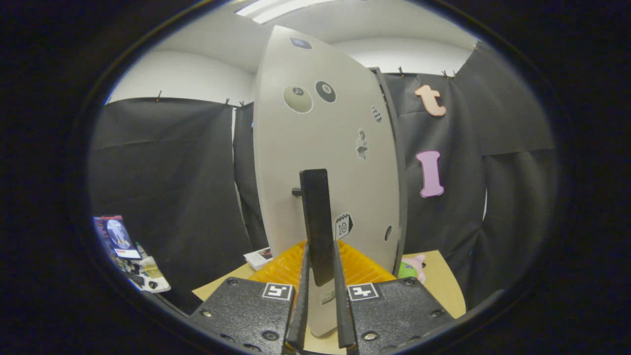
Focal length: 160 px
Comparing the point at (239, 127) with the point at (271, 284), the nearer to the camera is the point at (271, 284).
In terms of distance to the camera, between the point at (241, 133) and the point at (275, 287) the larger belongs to the point at (241, 133).
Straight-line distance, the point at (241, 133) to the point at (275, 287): ninety-six centimetres.
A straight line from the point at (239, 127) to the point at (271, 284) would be ninety-nine centimetres long.
